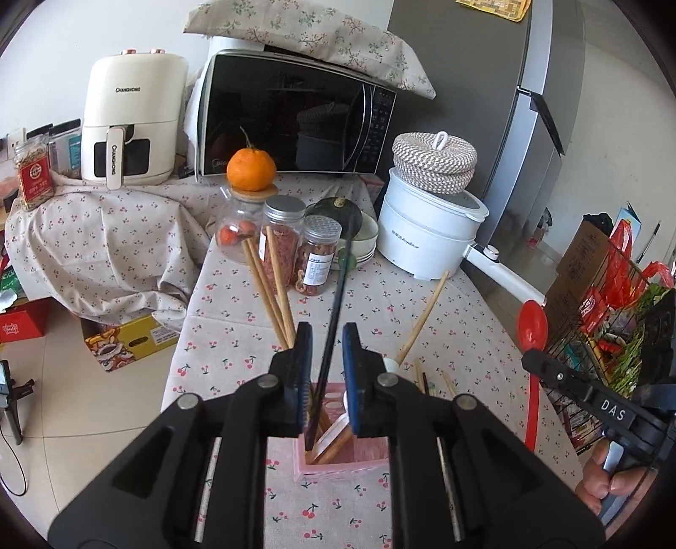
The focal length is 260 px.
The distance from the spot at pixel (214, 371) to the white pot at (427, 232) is 42 cm.
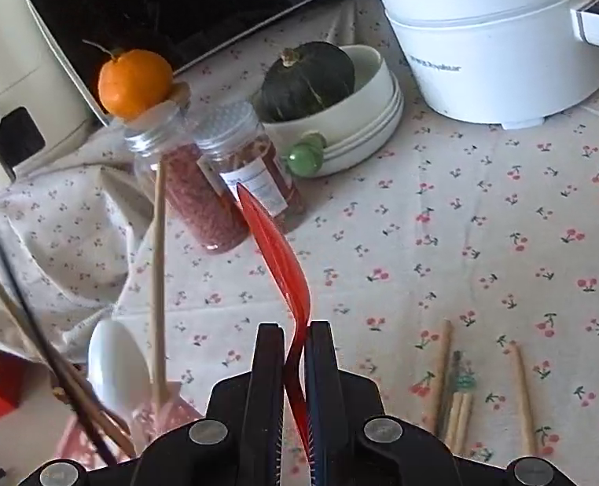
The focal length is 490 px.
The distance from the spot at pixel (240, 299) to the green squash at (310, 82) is 21 cm.
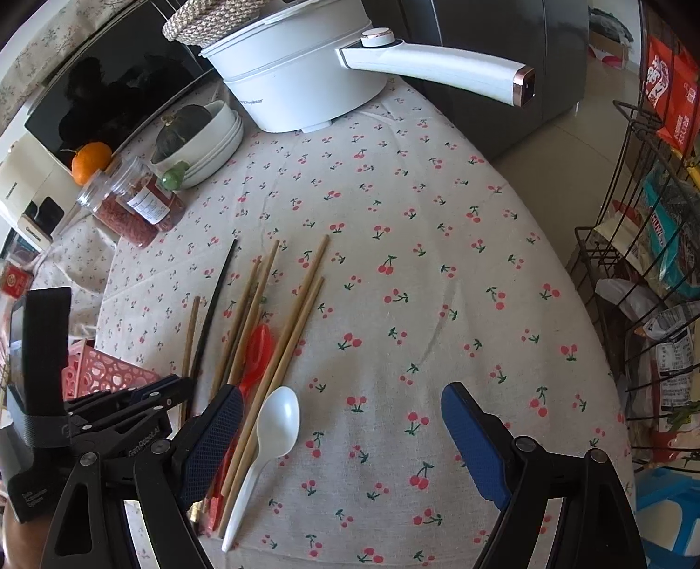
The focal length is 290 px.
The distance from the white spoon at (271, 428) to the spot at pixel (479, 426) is 15 cm.
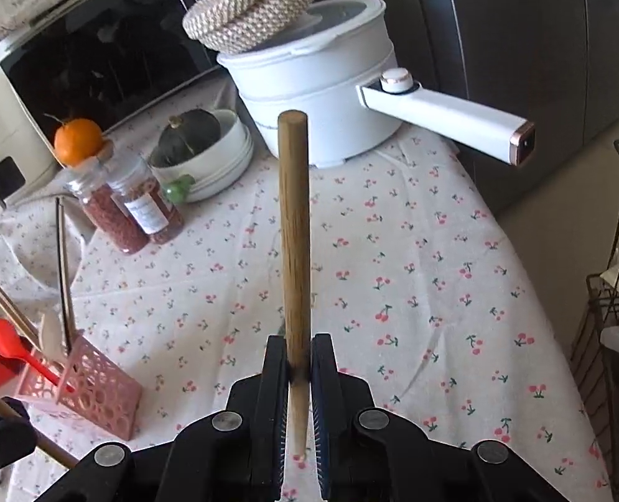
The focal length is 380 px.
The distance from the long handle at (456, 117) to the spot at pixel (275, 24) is 23 cm.
